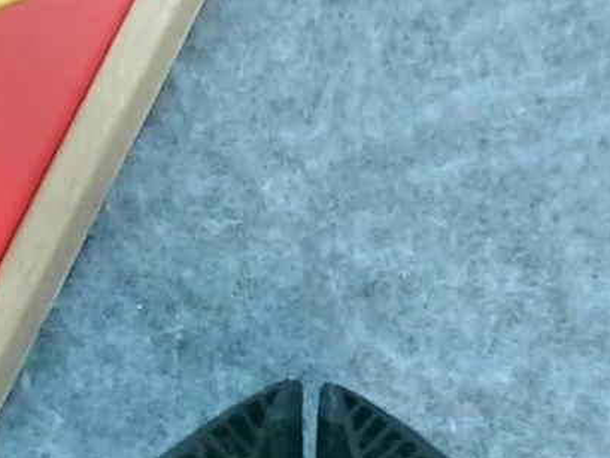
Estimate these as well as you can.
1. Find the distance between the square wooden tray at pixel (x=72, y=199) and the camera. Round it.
6 inches, roughly.
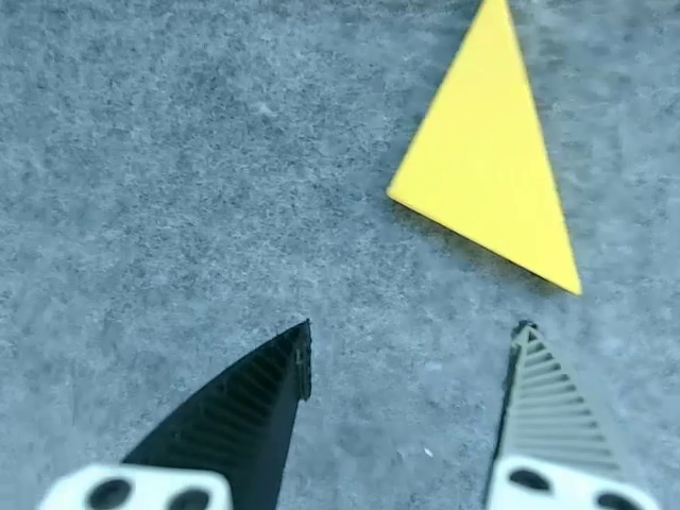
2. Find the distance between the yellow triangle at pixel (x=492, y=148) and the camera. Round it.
6 inches, roughly.
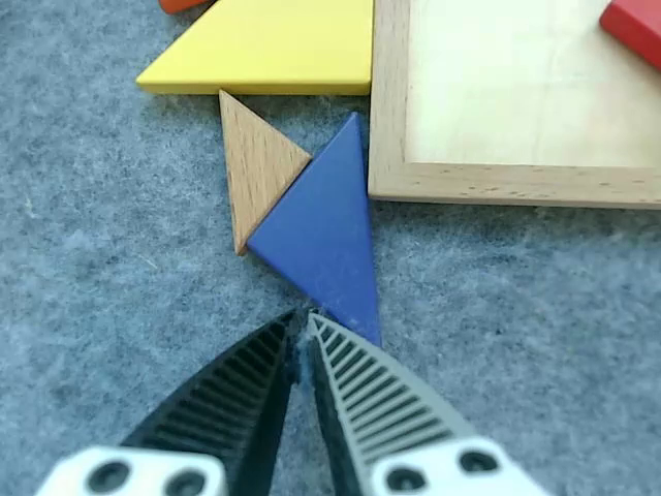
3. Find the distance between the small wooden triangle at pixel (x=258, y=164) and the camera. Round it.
5 inches, roughly.
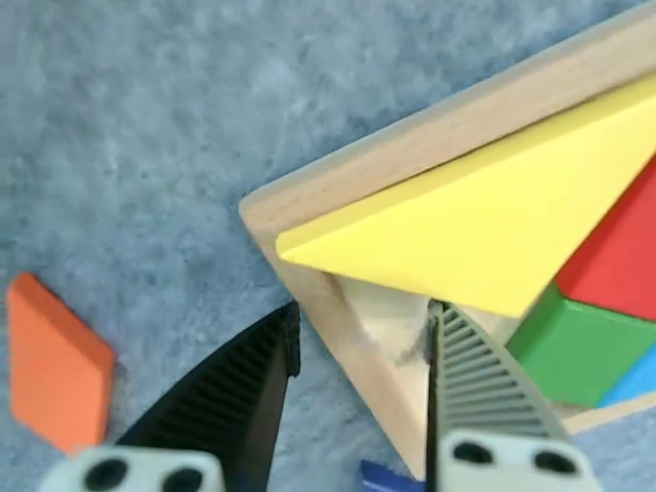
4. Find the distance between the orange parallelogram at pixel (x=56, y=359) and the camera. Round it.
5 inches, roughly.
